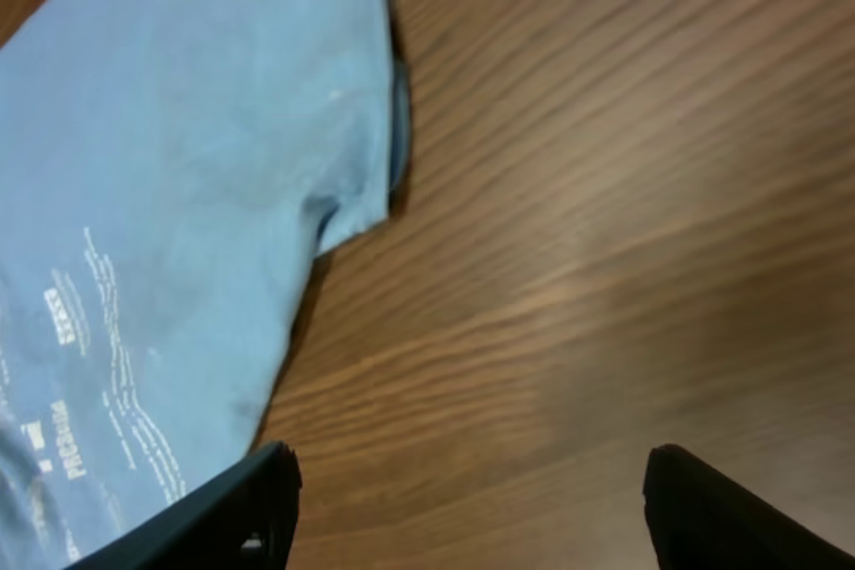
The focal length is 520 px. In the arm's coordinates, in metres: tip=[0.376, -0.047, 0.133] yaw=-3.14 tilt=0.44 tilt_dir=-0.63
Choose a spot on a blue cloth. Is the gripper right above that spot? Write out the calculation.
Blue cloth: at (181, 119)
Where the gripper would land: (586, 309)
Offset right in the image ~ -0.236 m
Offset up in the image ~ 0.091 m
Image right, in the arm's axes = (cos(yaw), sin(yaw)) = (cos(-3.14), sin(-3.14)) = (-1.000, -0.002)
Image up, in the arm's axes = (-sin(yaw), cos(yaw)) = (0.002, -1.000)
Move = offset right * image right + offset up * image up = -0.236 * (-1.000, -0.002) + 0.091 * (0.002, -1.000) = (0.236, -0.091) m
New position = tip + move = (0.376, -0.047) + (0.236, -0.091) = (0.612, -0.138) m
Length of the move = sqrt(0.236**2 + (-0.091)**2) = 0.253 m
Lined up (within 0.02 m)? 0.253 >= 0.02, so no
